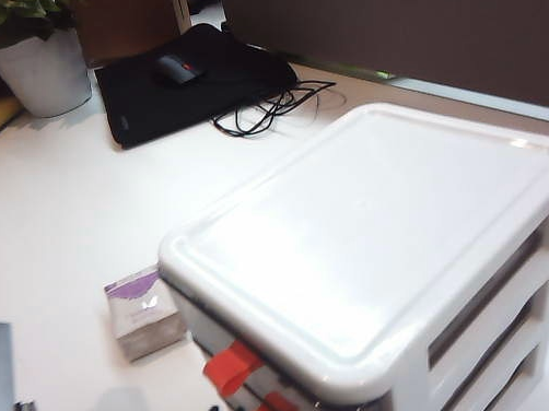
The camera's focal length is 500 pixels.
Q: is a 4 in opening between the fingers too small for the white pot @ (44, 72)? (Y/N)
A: Y.
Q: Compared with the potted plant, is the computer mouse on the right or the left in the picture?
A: Right.
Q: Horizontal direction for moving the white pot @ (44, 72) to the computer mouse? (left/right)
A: Right.
